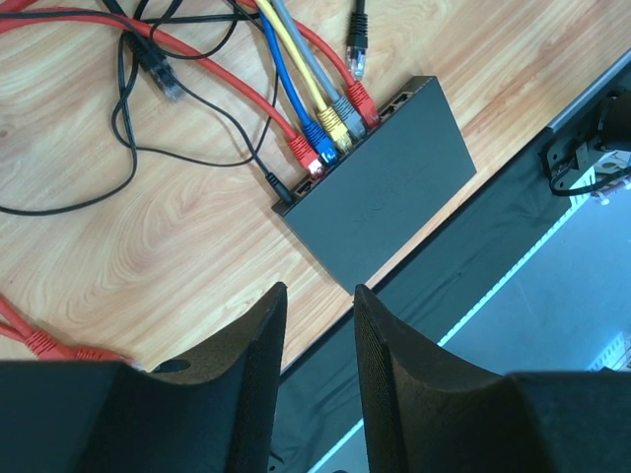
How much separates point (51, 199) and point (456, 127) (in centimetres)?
29.5

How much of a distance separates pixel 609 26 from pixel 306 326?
1.422 ft

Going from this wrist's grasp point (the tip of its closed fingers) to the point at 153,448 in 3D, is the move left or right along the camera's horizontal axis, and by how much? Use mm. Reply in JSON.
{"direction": "left", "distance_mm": 17}

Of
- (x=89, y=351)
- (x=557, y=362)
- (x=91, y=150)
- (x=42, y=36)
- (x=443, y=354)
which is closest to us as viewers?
(x=443, y=354)

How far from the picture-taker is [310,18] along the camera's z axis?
259 mm

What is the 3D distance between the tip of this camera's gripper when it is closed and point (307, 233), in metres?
0.140

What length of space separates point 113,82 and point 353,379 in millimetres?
330

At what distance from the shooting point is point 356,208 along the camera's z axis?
0.299m

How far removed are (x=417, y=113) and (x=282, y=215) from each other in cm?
13.0

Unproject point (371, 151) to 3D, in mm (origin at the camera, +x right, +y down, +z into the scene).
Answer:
(37, -66, 288)

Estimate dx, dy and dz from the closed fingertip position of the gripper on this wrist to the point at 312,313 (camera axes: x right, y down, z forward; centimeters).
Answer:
(-0.8, 4.7, 19.8)

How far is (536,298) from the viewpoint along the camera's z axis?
0.496 meters

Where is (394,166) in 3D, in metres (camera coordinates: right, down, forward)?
(0.057, -0.058, 0.302)

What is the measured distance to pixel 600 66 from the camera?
1.338 feet

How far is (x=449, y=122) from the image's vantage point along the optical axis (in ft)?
1.016

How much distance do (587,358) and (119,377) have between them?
77.0cm

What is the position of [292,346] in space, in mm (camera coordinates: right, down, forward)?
(-27, 97, 350)

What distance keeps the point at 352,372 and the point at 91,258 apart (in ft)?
0.857

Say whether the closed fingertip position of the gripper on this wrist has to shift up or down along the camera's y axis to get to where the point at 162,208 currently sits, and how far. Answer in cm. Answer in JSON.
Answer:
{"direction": "up", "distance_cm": 4.1}

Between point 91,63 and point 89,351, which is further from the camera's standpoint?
point 89,351

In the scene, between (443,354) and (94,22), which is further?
(94,22)

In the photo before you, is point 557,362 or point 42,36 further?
point 557,362

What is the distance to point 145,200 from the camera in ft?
0.827

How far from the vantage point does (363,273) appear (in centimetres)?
32.4

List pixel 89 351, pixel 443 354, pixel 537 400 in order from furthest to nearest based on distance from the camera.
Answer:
pixel 89 351, pixel 443 354, pixel 537 400

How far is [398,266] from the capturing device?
0.376m

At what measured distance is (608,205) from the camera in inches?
19.63
